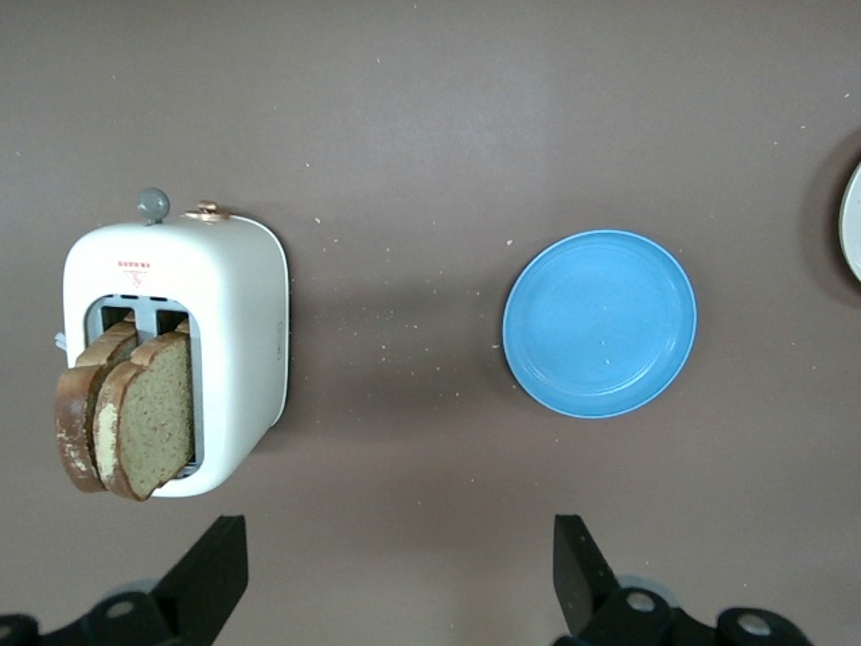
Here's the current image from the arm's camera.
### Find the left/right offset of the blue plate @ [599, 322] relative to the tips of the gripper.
About 18.3 cm right.

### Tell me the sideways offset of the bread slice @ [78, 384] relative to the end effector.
22.5 cm left, roughly.

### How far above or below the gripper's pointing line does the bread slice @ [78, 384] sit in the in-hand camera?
About 1.0 cm up.

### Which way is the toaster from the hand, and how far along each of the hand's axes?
Head 15.9 cm left, 8.7 cm up and 23.1 cm forward.

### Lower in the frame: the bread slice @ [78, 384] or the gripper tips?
In the frame, the gripper tips appear lower than the bread slice @ [78, 384].

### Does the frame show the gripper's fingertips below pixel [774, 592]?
No.

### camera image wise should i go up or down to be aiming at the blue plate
Camera frame says up.

